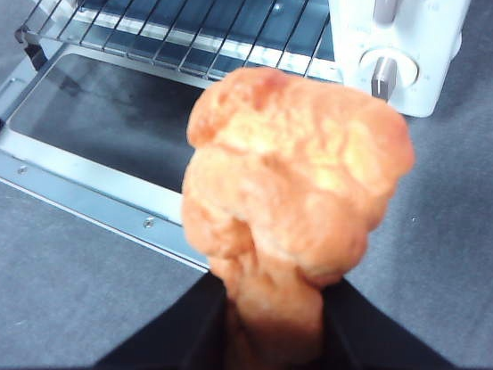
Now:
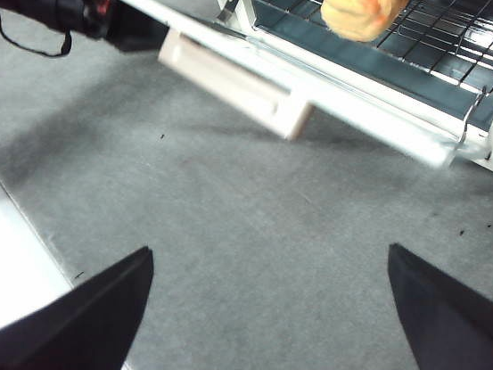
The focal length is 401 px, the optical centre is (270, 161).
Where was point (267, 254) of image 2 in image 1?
[157, 257]
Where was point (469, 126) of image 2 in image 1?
[314, 62]
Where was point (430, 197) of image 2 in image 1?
hidden
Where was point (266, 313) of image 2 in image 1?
hidden
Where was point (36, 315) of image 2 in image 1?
on the gripper
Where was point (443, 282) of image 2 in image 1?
on the gripper
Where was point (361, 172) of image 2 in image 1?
hidden
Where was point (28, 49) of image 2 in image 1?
out of view
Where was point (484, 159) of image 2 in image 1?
hidden
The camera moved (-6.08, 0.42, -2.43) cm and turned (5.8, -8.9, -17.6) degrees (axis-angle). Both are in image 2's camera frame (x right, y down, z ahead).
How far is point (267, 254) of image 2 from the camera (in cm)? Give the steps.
Match in image 1: (157, 257)
Lens distortion: small
Corrected for the turn = (157, 257) rotated by (-5.8, 8.9, 17.6) degrees = (190, 267)
Disparity in x = 190 − 267 = -77 px
Pixels from centre = 190 − 270 = -80 px
Depth = (focal length × move right − pixels from centre × move ahead) / disparity = (401 × (-6.08) − (-80) × (-2.43)) / (-77) = (-2438.08 − 194.4) / (-77) = -2632.48 / (-77) = 34.2 cm
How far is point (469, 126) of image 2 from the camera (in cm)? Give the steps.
Match in image 1: (314, 62)
Lens distortion: small
Corrected for the turn = (314, 62) rotated by (-5.8, 8.9, 17.6) degrees = (399, 129)
Disparity in x = 399 − 469 = -70 px
Pixels from centre = 399 − 270 = 129 px
Depth = (focal length × move right − pixels from centre × move ahead) / disparity = (401 × (-6.08) − 129 × (-2.43)) / (-70) = (-2438.08 − (-313.47)) / (-70) = -2124.61 / (-70) = 30.4 cm
